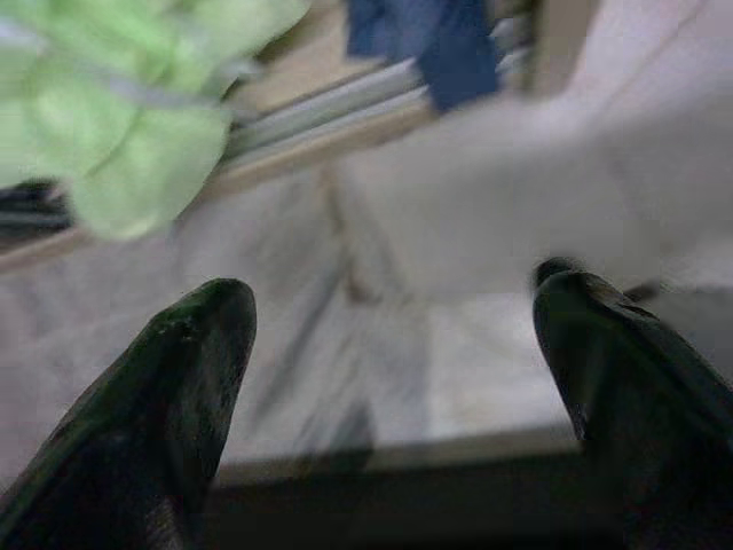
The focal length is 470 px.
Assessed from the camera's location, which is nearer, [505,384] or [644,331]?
[644,331]

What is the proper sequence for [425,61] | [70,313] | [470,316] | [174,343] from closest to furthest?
[174,343], [425,61], [470,316], [70,313]

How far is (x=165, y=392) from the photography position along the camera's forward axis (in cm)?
6.3

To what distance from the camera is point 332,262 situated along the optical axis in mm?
693

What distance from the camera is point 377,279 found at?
67.1 centimetres

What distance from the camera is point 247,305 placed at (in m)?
0.098

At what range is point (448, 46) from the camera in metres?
0.486

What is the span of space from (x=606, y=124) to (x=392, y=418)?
493 mm

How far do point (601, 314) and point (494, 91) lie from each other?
510mm

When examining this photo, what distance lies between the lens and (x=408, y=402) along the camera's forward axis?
0.692 metres

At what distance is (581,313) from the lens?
3.20 inches

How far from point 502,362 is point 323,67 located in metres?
0.443

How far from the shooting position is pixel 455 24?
469 mm

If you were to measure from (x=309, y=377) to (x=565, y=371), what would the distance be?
0.676m

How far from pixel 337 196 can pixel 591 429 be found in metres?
0.615

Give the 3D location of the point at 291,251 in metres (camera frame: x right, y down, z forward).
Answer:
(-0.120, -0.034, 0.713)

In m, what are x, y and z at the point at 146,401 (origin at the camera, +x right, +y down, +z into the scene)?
(-0.029, 0.017, 0.061)

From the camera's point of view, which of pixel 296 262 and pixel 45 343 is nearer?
pixel 296 262

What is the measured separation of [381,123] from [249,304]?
1.685ft

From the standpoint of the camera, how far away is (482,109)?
0.585 meters

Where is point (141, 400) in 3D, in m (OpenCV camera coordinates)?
(-0.030, 0.016, 0.060)

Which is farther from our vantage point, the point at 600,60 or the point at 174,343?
the point at 600,60

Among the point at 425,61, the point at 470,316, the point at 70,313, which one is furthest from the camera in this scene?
the point at 70,313
